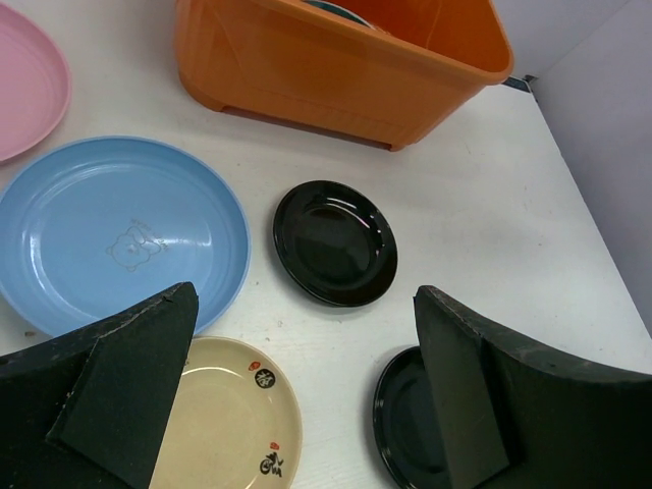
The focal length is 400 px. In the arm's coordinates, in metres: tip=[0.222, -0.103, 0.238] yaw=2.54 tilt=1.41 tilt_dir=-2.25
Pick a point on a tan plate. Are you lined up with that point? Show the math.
Tan plate: at (231, 437)
Going straight down, the gripper lands at: (191, 385)
Gap right in the picture ≈ 0.038 m
Gap up in the picture ≈ -0.037 m
Picture right, in the arm's axes = (cos(yaw), sin(yaw)) = (cos(2.54), sin(2.54)) = (-0.824, 0.566)
Picture up, in the arm's axes = (-sin(yaw), cos(yaw)) = (-0.566, -0.824)
Move = gap right × picture right + gap up × picture up = 0.038 × (-0.824, 0.566) + (-0.037) × (-0.566, -0.824) = (-0.010, 0.052) m
Target = tip + move = (0.222, -0.103) + (-0.010, 0.052) = (0.212, -0.051) m
Length of the move = √((-0.010)² + 0.052²) = 0.053 m
Lined up (within 0.02 m)? 0.053 ≥ 0.02, so no
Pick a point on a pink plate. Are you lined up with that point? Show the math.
Pink plate: at (35, 71)
Going straight down, the gripper lands at: (191, 385)
Gap right in the picture ≈ -0.191 m
Gap up in the picture ≈ 0.271 m
Picture right, in the arm's axes = (cos(yaw), sin(yaw)) = (cos(2.54), sin(2.54)) = (-0.824, 0.566)
Picture up, in the arm's axes = (-sin(yaw), cos(yaw)) = (-0.566, -0.824)
Move = gap right × picture right + gap up × picture up = -0.191 × (-0.824, 0.566) + 0.271 × (-0.566, -0.824) = (0.004, -0.331) m
Target = tip + move = (0.222, -0.103) + (0.004, -0.331) = (0.226, -0.434) m
Length of the move = √(0.004² + (-0.331)²) = 0.331 m
Lined up (within 0.02 m)? 0.331 ≥ 0.02, so no
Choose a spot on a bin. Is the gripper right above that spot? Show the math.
Bin: at (286, 60)
Going straight down, the gripper lands at: (191, 385)
Gap right in the picture ≈ 0.025 m
Gap up in the picture ≈ 0.289 m
Picture right, in the arm's axes = (cos(yaw), sin(yaw)) = (cos(2.54), sin(2.54)) = (-0.824, 0.566)
Picture up, in the arm's axes = (-sin(yaw), cos(yaw)) = (-0.566, -0.824)
Move = gap right × picture right + gap up × picture up = 0.025 × (-0.824, 0.566) + 0.289 × (-0.566, -0.824) = (-0.184, -0.224) m
Target = tip + move = (0.222, -0.103) + (-0.184, -0.224) = (0.038, -0.327) m
Length of the move = √((-0.184)² + (-0.224)²) = 0.290 m
Lined up (within 0.02 m)? 0.290 ≥ 0.02, so no
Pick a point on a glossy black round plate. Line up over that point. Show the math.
Glossy black round plate: at (333, 239)
Going straight down, the gripper lands at: (191, 385)
Gap right in the picture ≈ 0.128 m
Gap up in the picture ≈ 0.165 m
Picture right, in the arm's axes = (cos(yaw), sin(yaw)) = (cos(2.54), sin(2.54)) = (-0.824, 0.566)
Picture up, in the arm's axes = (-sin(yaw), cos(yaw)) = (-0.566, -0.824)
Move = gap right × picture right + gap up × picture up = 0.128 × (-0.824, 0.566) + 0.165 × (-0.566, -0.824) = (-0.199, -0.064) m
Target = tip + move = (0.222, -0.103) + (-0.199, -0.064) = (0.023, -0.167) m
Length of the move = √((-0.199)² + (-0.064)²) = 0.209 m
Lined up already (within 0.02 m)? 0.209 ≥ 0.02, so no
